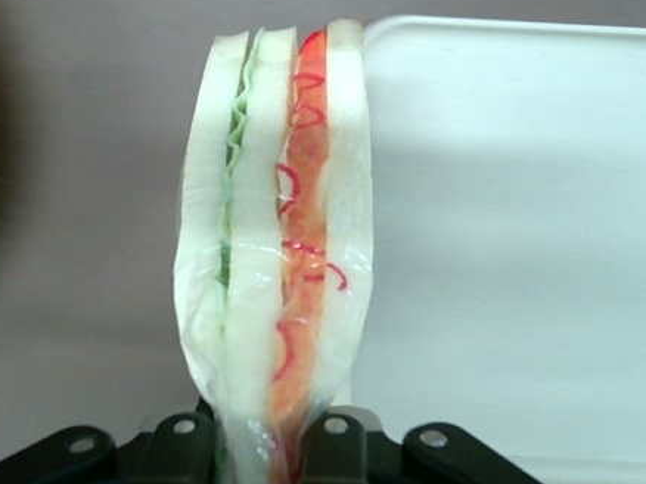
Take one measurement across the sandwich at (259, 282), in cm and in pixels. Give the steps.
Physical size ≈ 4.7 cm
Edges: (174, 282), (372, 282)
Size in pixels = 372 - 174 = 198 px
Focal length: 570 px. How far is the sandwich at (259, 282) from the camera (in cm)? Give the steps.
Depth = focal length * physical size / size in pixels = 570 * 4.7 / 198 = 13.5 cm
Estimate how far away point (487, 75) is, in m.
0.28
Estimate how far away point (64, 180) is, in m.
0.30
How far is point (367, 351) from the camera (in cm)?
32.4
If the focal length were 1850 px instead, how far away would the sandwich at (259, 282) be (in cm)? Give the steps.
Depth = focal length * physical size / size in pixels = 1850 * 4.7 / 198 = 43.9 cm
